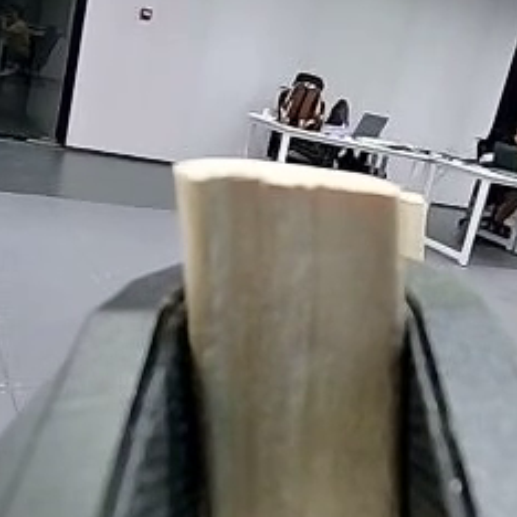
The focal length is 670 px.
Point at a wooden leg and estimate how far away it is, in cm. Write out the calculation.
Pixel: (294, 299)
Endpoints: (207, 469), (397, 455)
Apparent size = √((397 - 207)² + (469 - 455)²) = 191 px
True size ≈ 2.2 cm
Depth = focal length × true size / apparent size = 670 × 2.2 / 191 = 7.7 cm
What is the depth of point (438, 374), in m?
0.07
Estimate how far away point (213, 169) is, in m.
0.07
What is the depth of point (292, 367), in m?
0.07
